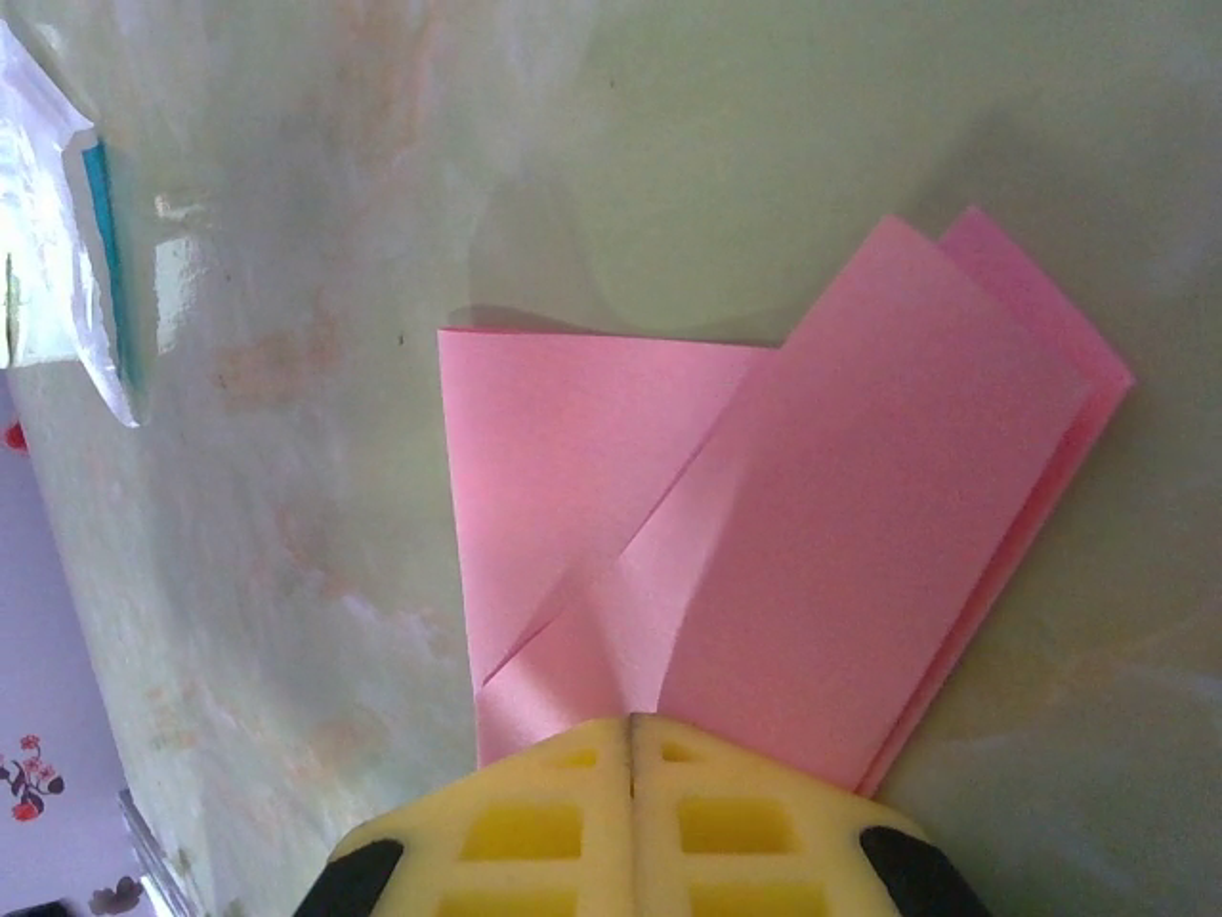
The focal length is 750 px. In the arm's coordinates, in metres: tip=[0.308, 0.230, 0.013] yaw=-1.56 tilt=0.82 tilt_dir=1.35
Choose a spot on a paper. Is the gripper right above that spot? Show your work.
Paper: pixel (841, 518)
Going straight down, the gripper lands at: (646, 741)
Offset right in the image ≈ 0.026 m
Offset up in the image ≈ 0.037 m
Image right, in the arm's axes = (cos(yaw), sin(yaw)) = (cos(-1.56), sin(-1.56)) = (0.011, -1.000)
Image up, in the arm's axes = (-sin(yaw), cos(yaw)) = (1.000, 0.011)
Move = offset right × image right + offset up × image up = 0.026 × (0.011, -1.000) + 0.037 × (1.000, 0.011) = (0.037, -0.026) m
Goal = tip + move = (0.308, 0.230) + (0.037, -0.026) = (0.345, 0.204) m
Distance to move = √(0.037² + (-0.026)²) = 0.045 m
Lined up (within 0.02 m)? 0.045 ≥ 0.02, so no
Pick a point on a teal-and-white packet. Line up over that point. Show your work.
Teal-and-white packet: pixel (60, 211)
Going straight down, the gripper lands at: (646, 741)
Offset right in the image ≈ -0.248 m
Offset up in the image ≈ 0.081 m
Image right, in the arm's axes = (cos(yaw), sin(yaw)) = (cos(-1.56), sin(-1.56)) = (0.011, -1.000)
Image up, in the arm's axes = (-sin(yaw), cos(yaw)) = (1.000, 0.011)
Move = offset right × image right + offset up × image up = -0.248 × (0.011, -1.000) + 0.081 × (1.000, 0.011) = (0.078, 0.249) m
Goal = tip + move = (0.308, 0.230) + (0.078, 0.249) = (0.386, 0.479) m
Distance to move = √(0.078² + 0.249²) = 0.261 m
Lined up already (within 0.02 m)? 0.261 ≥ 0.02, so no
